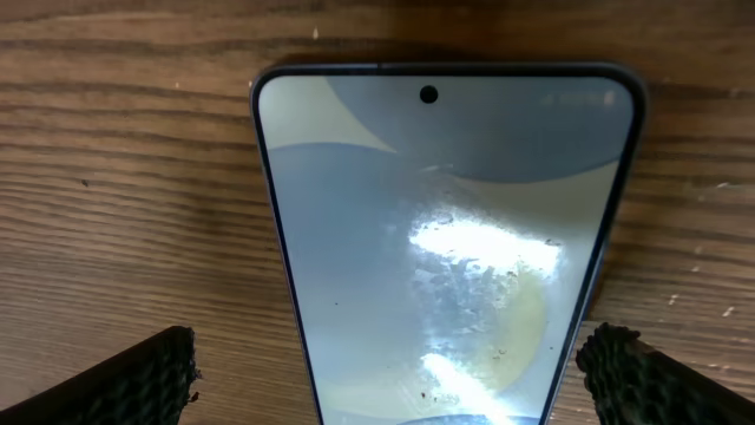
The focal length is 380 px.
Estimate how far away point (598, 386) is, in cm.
8.9
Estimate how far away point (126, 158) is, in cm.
10.5
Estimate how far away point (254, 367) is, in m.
0.145
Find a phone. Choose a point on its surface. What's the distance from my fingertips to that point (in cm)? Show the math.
Where the fingertips would meet: pixel (374, 349), depth ~ 9.5 cm
Phone: pixel (446, 167), depth ~ 8.1 cm
Forward = object depth - fingertip depth = 8.1 - 9.5 = -1.4 cm
Right of the fingertips ~ 1.5 cm
Down from the fingertips ~ -4.4 cm
Straight-line distance = sqrt(forward**2 + right**2 + down**2) = sqrt((-1.4)**2 + 1.5**2 + (-4.4)**2) = 4.9 cm
